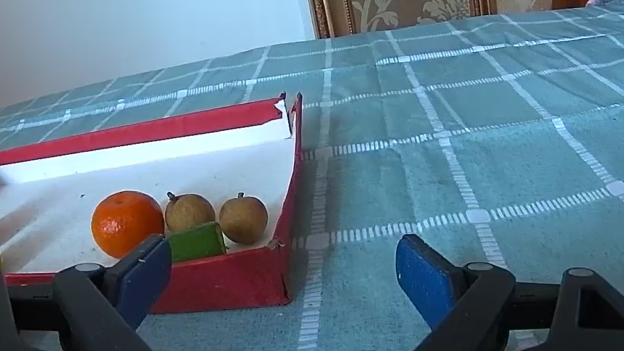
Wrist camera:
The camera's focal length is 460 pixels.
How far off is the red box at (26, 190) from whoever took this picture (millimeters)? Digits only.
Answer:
373
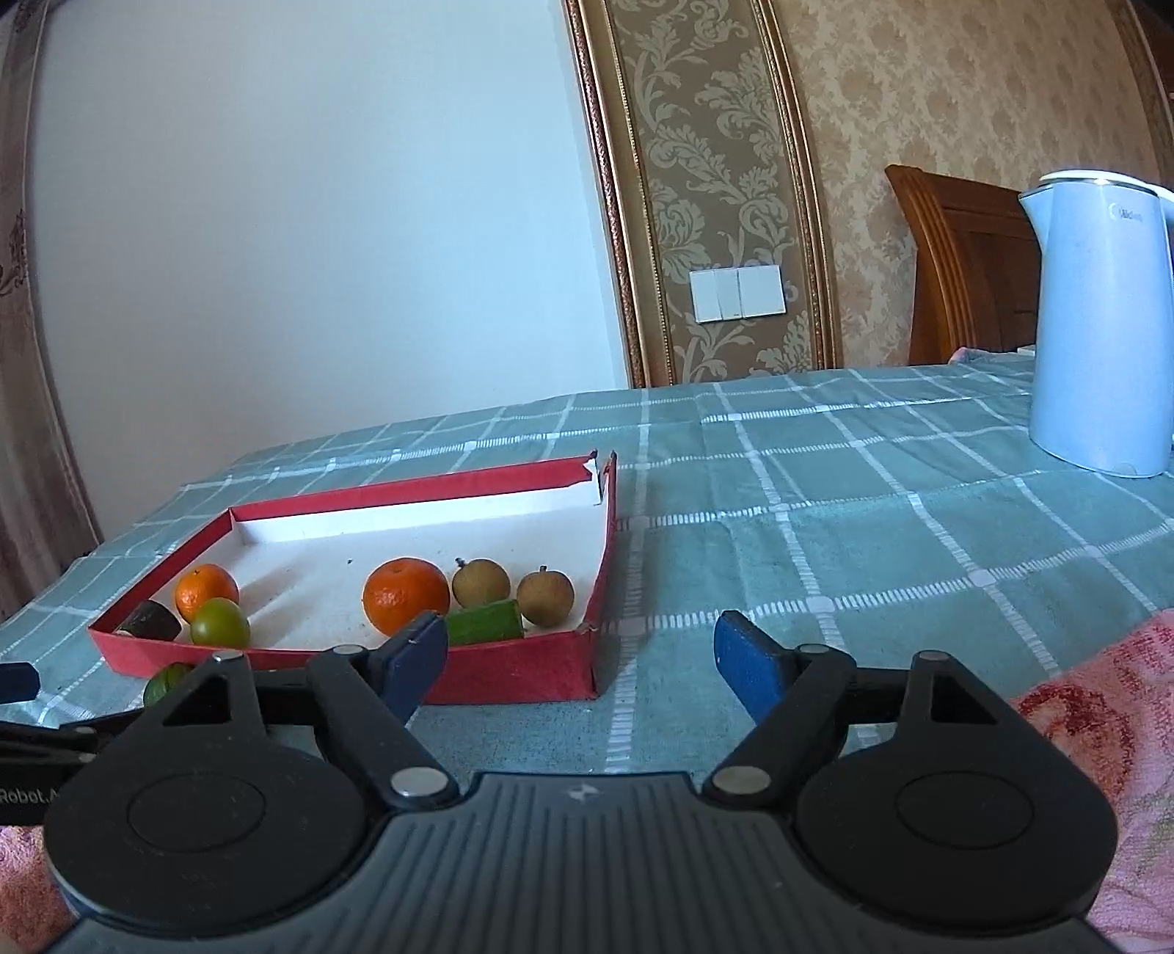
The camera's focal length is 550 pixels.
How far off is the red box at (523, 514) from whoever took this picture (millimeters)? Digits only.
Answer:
371
